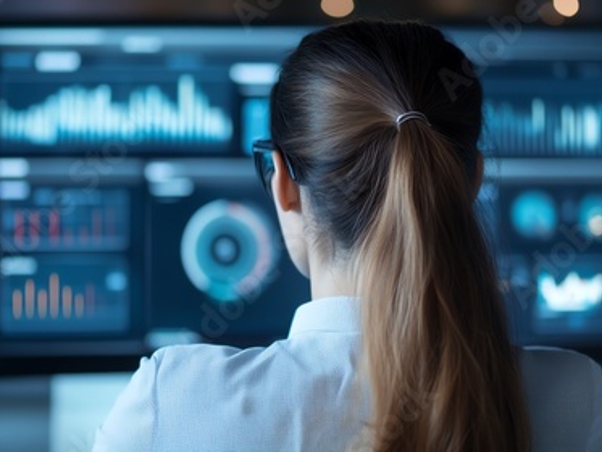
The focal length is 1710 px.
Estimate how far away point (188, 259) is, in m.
2.067
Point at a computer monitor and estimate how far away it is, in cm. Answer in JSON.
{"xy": [202, 223], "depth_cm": 207.0}
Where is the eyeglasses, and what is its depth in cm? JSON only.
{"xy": [268, 163], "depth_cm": 137.5}
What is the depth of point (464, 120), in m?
1.285
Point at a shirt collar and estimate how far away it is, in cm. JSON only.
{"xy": [328, 315], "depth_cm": 126.8}
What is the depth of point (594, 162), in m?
2.131
